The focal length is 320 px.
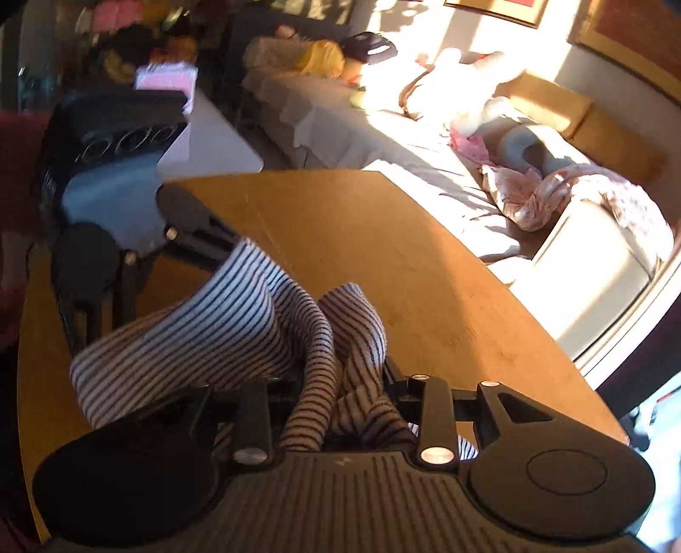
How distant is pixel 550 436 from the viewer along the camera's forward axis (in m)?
0.054

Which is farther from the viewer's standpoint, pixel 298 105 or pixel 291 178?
pixel 298 105

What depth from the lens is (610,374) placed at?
81.3 centimetres

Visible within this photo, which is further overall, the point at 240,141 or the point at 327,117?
the point at 327,117

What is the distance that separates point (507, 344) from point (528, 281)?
0.401 meters

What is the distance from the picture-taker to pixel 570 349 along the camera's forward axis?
567mm

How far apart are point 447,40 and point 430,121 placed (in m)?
0.861

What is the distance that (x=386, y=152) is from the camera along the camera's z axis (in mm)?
960

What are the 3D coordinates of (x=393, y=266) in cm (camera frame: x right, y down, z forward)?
(5.7, -2.6, 35.5)

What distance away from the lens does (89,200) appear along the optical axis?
0.138m

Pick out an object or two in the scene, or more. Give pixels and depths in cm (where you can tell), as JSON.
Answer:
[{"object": "table", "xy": [383, 238], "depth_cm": 39.1}, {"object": "striped garment", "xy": [221, 327]}]

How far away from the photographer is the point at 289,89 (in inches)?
55.25

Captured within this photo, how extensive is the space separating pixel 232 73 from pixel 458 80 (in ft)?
5.726

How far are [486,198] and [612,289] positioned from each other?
459 millimetres

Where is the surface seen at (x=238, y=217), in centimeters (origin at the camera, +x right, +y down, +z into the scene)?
(-12.0, -8.3, 34.7)

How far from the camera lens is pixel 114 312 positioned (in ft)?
0.451

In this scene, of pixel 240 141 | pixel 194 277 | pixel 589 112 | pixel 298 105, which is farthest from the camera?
pixel 298 105

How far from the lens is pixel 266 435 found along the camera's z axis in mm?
61
